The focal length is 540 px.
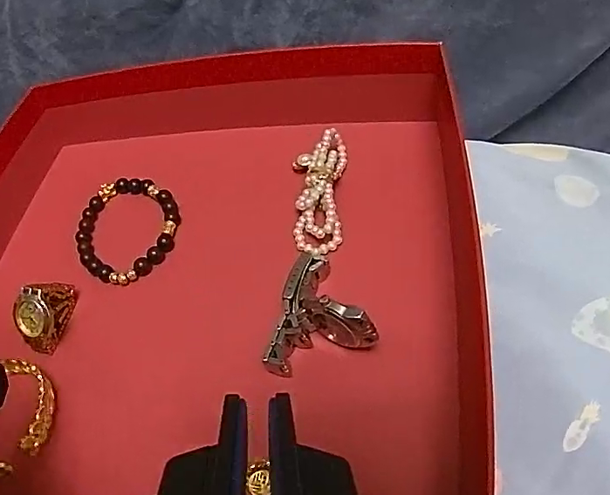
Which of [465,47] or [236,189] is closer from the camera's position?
[236,189]

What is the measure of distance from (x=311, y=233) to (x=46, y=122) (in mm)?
188

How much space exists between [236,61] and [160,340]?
5.84 inches

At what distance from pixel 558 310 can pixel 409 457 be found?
0.08 metres

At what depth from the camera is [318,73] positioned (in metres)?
0.27

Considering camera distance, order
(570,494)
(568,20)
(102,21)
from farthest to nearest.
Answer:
(102,21)
(568,20)
(570,494)

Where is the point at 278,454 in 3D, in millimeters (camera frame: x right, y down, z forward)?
(-5, 40, 100)

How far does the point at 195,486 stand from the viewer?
88 millimetres

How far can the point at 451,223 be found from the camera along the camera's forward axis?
0.23 metres

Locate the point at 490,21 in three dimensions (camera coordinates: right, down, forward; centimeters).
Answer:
(23.5, -28.2, 60.2)

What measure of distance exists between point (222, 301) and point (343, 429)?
0.08 m

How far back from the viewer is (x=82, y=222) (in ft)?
0.86

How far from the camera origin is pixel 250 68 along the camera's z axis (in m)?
0.27

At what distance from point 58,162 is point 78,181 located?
0.101 ft

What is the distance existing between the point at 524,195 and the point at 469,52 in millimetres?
463

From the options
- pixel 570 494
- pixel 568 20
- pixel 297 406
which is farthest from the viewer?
pixel 568 20

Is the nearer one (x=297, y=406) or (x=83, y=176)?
(x=297, y=406)

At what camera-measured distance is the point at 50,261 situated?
0.26m

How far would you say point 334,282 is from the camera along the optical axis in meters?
0.23

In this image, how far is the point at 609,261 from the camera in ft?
0.68

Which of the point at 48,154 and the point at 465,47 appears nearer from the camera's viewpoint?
the point at 48,154

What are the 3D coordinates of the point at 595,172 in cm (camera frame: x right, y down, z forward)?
(14.9, -3.9, 24.4)

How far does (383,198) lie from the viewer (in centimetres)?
25.2
